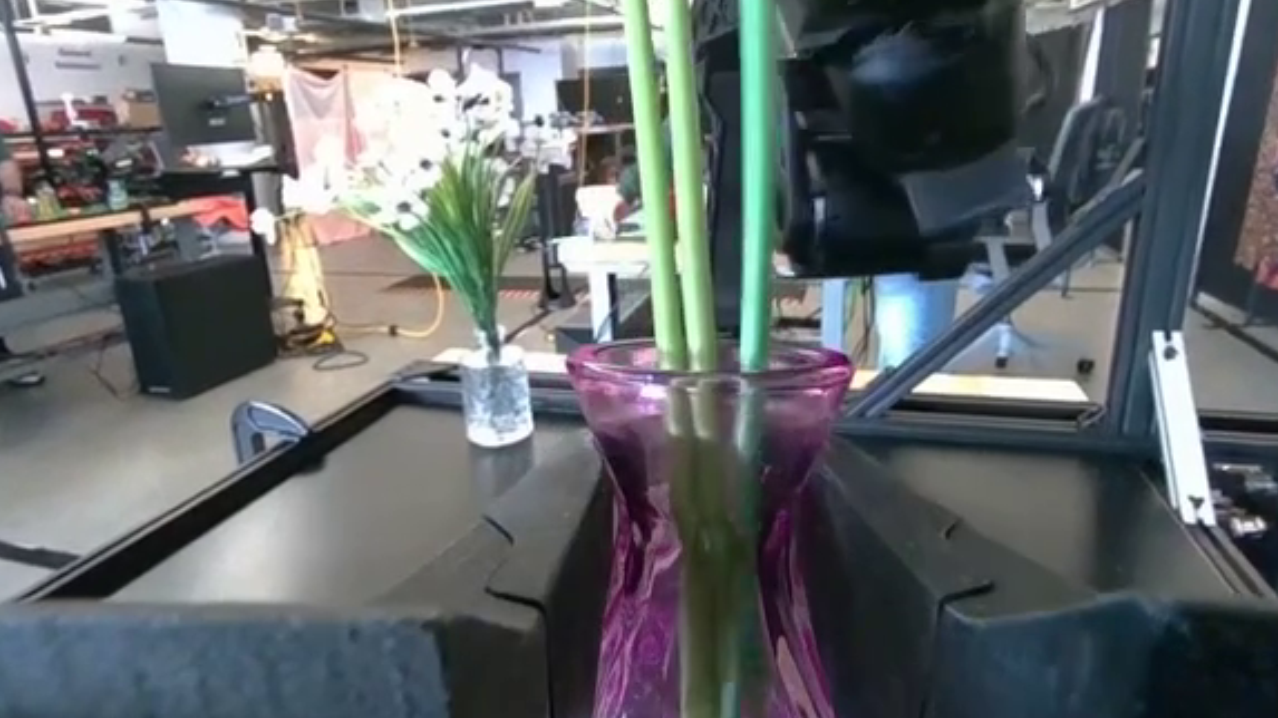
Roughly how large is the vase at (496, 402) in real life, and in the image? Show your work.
Actual size ≈ 9.4 cm
Edge pixels: (492, 350), (500, 447)
Size in the image = sqrt((500 - 492)^2 + (447 - 350)^2) = 97 px
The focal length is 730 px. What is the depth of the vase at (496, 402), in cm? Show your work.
Depth = focal length * actual size / size in the image = 730 * 9.4 / 97 = 70.7 cm
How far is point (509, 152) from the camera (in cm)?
59.5
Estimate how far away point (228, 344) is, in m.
3.511
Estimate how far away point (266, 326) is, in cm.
369.6
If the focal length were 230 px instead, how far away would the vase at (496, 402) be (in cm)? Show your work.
Depth = focal length * actual size / size in the image = 230 * 9.4 / 97 = 22.3 cm
